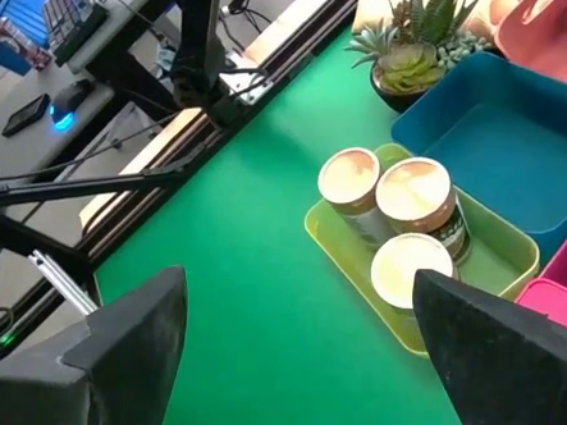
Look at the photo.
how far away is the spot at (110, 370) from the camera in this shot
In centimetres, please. 6.3 cm
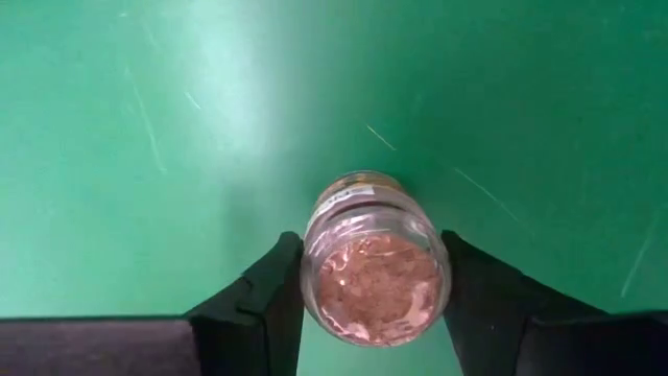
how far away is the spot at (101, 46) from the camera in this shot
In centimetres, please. 13.1 cm
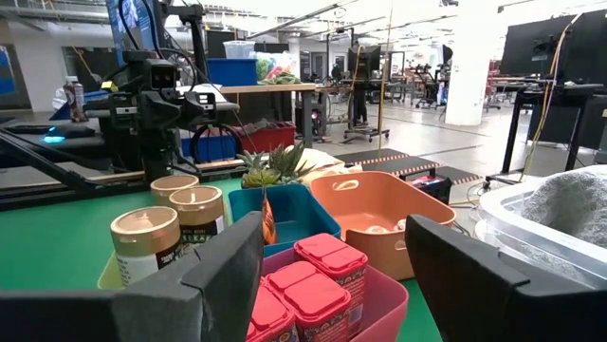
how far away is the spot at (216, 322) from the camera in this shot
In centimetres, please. 6.7 cm
